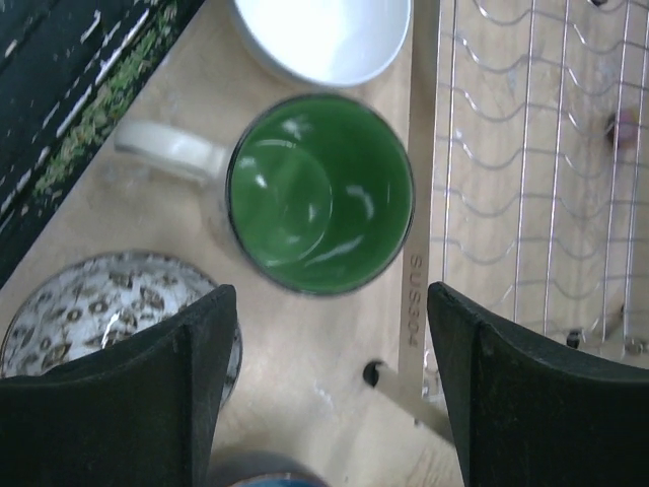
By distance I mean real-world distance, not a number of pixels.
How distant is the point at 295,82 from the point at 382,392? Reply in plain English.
Approximately 242mm.
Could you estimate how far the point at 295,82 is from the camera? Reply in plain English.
It's 247mm away.
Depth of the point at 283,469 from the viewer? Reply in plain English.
The point at 283,469 sits about 250mm away.
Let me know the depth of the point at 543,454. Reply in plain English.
Estimated at 69mm.
